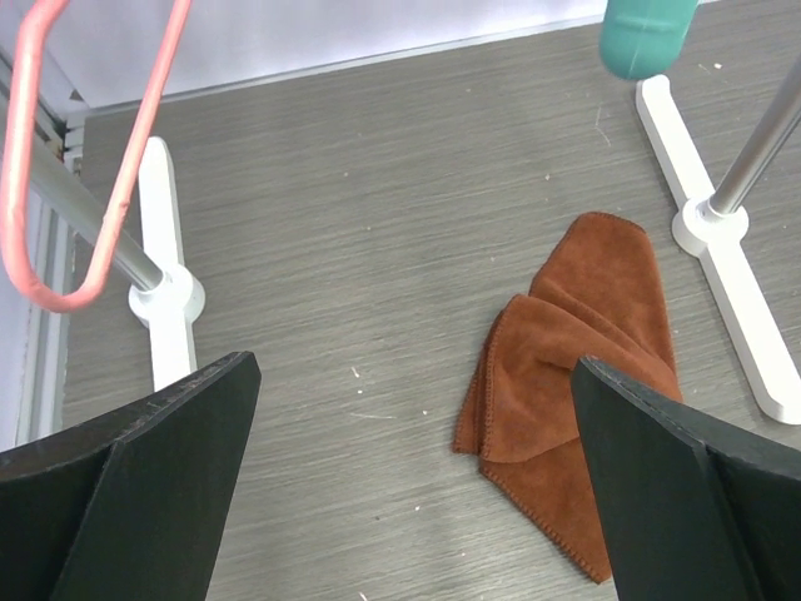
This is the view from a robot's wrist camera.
tcp to the rust-brown cloth at pixel [591, 312] along the approach axis, how far
(Unit: inches)

~7.7 in.

Measure the sideways offset of the rust-brown cloth at pixel [591, 312] from the jaws. (Unit: inches)

Right: 5.6 in.

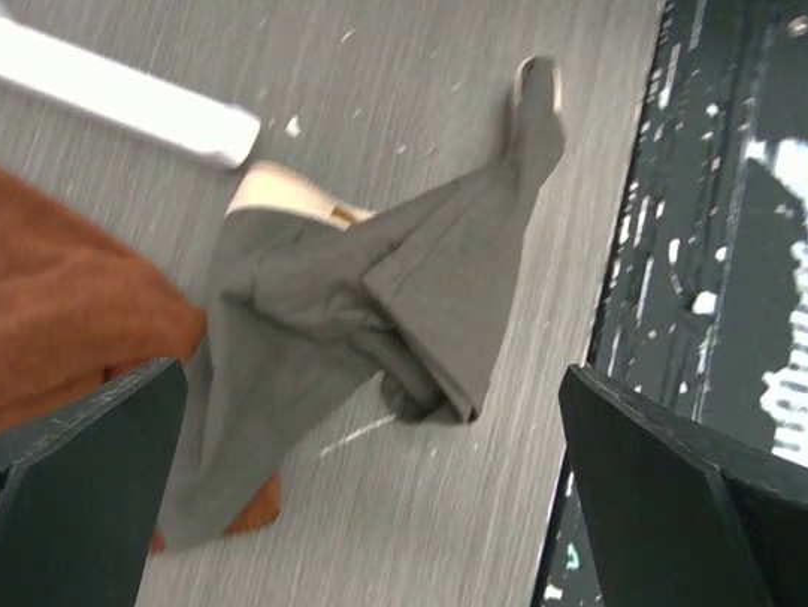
tcp to the rust-brown cloth at pixel [21, 308] along the approach axis, how far
(Unit: inches)

~4.3 in.

Measure the sideways offset of the rust-brown cloth at pixel [21, 308] from the jaws. (Unit: inches)

Left: 6.5 in.

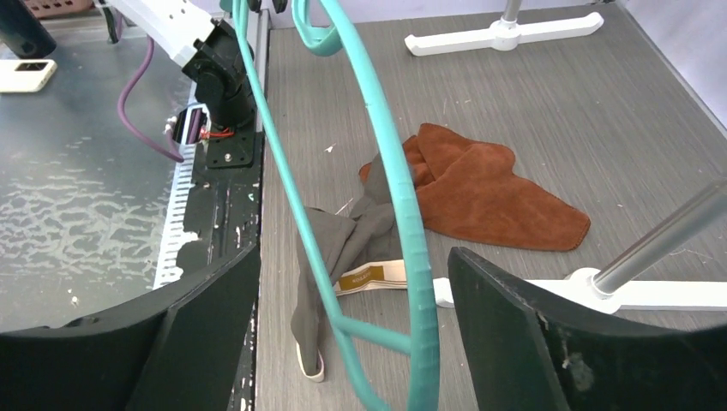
tcp to the rust-brown cloth at pixel [483, 205] along the approach axis, how far
(Unit: inches)

~9.0 in.

Measure the sideways offset of the rust-brown cloth at pixel [483, 205] from the jaws. (Unit: inches)

Right: 6.4 in.

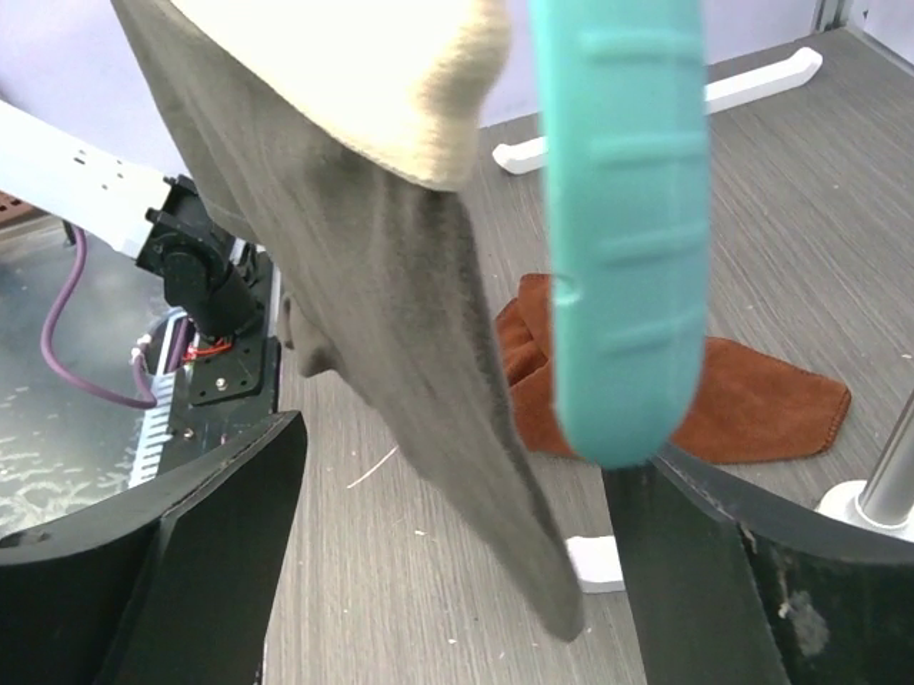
tcp to the rust-brown cloth at pixel [769, 410] along the approach axis, how far
(Unit: inches)

~6.5 in.

Measure the sideways offset of the rust-brown cloth at pixel [769, 410] from the jaws. (Unit: inches)

Right: 8.7 in.

